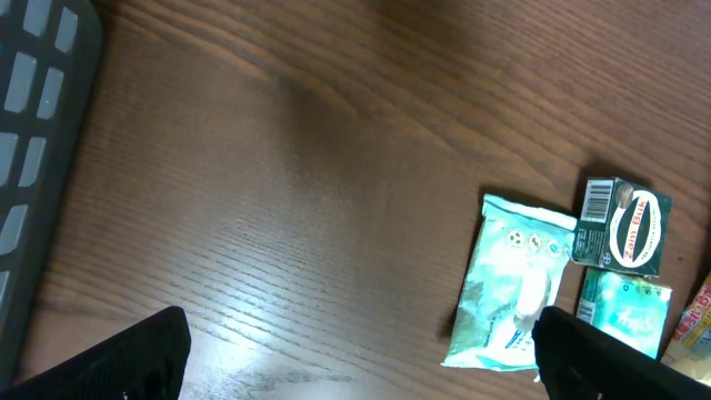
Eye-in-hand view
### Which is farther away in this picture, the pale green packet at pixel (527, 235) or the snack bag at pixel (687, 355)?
The snack bag is further away.

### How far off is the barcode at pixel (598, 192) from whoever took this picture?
Depth: 0.260 m.

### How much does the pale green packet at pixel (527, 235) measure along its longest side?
Somewhere around 0.116 m.

